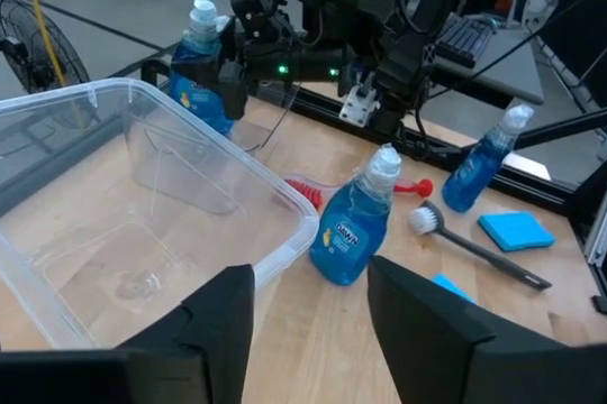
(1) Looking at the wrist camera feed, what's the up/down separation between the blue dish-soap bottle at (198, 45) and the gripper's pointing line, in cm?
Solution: up by 8.8
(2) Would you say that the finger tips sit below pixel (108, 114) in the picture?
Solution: yes
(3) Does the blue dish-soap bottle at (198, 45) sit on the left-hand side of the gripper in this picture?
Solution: yes
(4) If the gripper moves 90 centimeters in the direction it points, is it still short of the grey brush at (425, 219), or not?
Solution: no
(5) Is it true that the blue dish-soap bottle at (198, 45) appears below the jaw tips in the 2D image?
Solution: no
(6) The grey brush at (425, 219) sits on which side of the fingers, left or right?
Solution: right
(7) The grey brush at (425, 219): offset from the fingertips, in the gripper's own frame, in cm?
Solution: right by 19.9, down by 13.2, forward by 36.7
